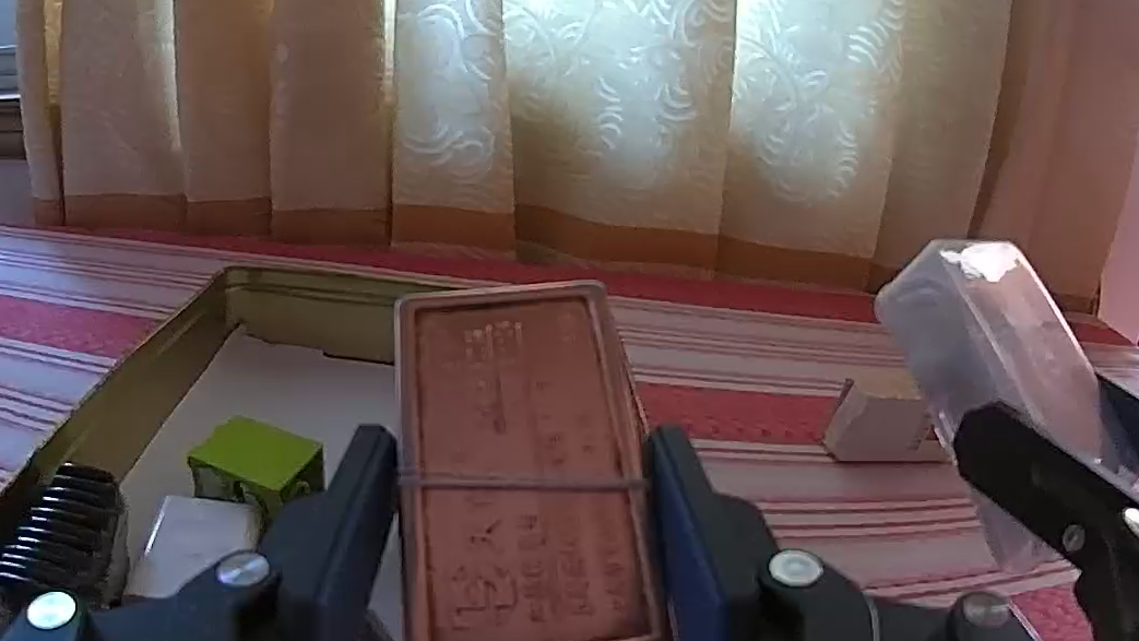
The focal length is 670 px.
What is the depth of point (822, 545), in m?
0.24
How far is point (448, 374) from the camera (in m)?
0.12
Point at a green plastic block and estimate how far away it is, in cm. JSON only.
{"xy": [249, 460], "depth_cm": 20.8}
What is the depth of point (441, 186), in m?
0.48
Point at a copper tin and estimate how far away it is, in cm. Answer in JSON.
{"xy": [534, 578], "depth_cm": 9.7}
